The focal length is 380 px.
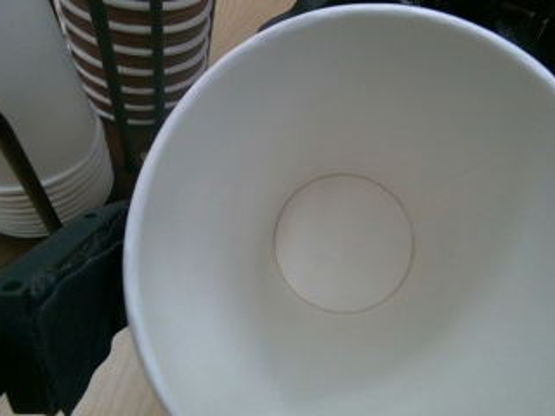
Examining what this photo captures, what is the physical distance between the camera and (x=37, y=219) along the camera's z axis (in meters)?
0.19

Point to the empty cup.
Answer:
[356, 234]

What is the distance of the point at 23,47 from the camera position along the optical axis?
5.43 inches

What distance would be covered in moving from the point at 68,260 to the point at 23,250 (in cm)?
17.5

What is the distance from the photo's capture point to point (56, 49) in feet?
0.51

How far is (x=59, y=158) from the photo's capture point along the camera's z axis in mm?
177

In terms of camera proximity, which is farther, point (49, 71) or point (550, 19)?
point (49, 71)

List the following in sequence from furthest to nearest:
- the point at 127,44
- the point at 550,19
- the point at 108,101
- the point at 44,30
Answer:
the point at 108,101, the point at 127,44, the point at 44,30, the point at 550,19

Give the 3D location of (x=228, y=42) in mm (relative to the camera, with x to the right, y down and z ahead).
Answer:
(-46, -155, 353)

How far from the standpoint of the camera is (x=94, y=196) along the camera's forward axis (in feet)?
0.70

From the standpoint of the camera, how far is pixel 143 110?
0.818ft

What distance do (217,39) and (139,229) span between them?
331 mm

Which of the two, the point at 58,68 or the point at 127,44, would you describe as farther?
the point at 127,44

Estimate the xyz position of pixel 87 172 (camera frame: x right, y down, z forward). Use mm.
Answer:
(-98, -18, 197)

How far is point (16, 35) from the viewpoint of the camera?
0.13 m

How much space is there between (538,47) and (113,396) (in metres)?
0.23

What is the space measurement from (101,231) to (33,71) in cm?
11.1

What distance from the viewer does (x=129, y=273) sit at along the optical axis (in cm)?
6.5
